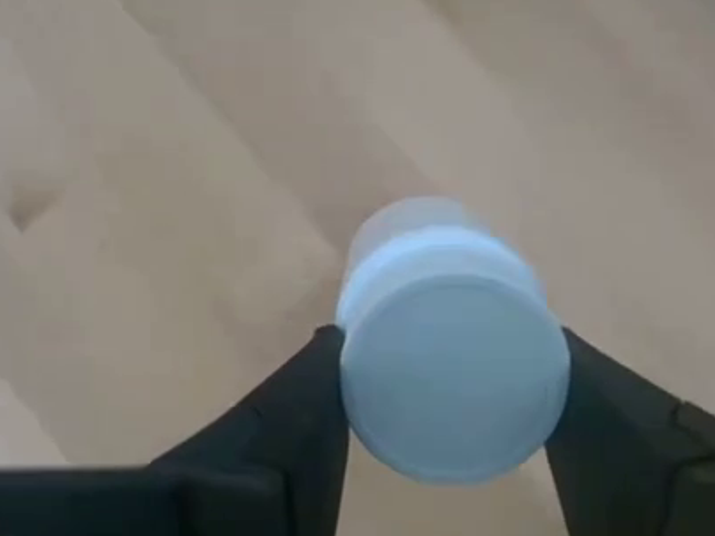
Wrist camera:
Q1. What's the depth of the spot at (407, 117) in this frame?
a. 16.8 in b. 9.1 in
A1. b. 9.1 in

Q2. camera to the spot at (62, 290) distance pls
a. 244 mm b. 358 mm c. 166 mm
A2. a. 244 mm

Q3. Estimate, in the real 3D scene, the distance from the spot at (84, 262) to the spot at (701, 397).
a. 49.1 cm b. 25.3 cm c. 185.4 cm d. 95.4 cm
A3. b. 25.3 cm

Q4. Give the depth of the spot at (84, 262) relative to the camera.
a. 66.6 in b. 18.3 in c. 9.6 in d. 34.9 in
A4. c. 9.6 in

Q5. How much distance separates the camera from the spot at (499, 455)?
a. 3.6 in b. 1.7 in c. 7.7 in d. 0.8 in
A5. a. 3.6 in

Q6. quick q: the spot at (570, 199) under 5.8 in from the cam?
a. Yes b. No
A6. b. No

